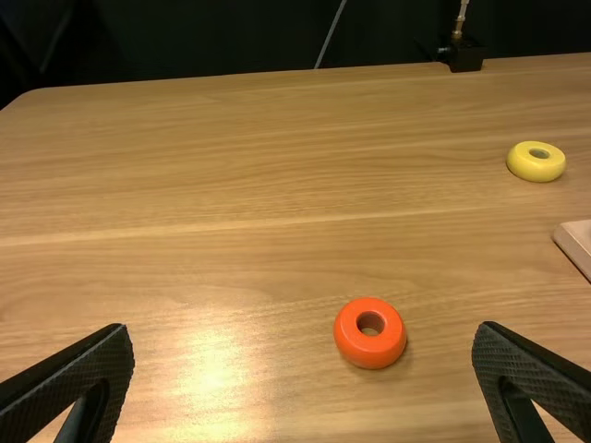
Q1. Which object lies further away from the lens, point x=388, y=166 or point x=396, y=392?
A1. point x=388, y=166

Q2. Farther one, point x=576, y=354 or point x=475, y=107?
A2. point x=475, y=107

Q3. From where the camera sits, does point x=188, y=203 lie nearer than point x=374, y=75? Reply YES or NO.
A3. YES

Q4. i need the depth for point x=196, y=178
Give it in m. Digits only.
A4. 0.37

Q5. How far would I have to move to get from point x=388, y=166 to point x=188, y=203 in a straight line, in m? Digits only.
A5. 0.20

